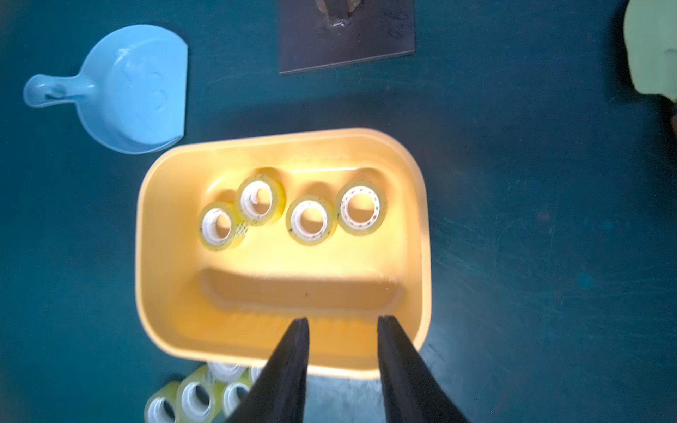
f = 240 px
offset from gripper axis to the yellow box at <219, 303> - 12.4 centimeters left, 10.9 centimeters down
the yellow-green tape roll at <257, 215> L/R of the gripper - left
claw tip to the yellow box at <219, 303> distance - 20.2 centimeters
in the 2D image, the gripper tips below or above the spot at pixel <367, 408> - above
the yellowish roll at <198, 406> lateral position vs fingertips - 14.5 centimeters left
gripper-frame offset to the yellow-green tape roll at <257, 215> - 7.9 centimeters left, 2.4 centimeters down, 14.2 centimeters forward
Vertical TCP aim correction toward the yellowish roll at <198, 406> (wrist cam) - down
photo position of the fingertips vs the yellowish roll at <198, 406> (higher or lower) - higher
